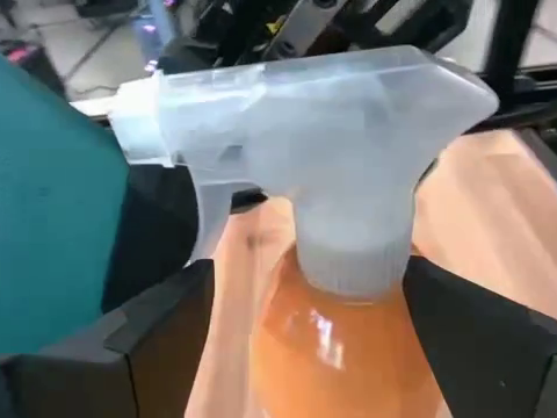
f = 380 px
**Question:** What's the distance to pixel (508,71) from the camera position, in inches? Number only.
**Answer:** 19.4

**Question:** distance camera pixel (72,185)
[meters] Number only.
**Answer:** 0.109

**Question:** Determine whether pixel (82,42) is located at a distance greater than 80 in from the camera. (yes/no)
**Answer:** Yes

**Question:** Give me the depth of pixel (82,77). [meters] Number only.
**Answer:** 3.096

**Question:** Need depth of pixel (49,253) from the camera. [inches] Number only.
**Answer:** 4.0

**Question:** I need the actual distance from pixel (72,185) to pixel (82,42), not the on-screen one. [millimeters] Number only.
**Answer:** 4524

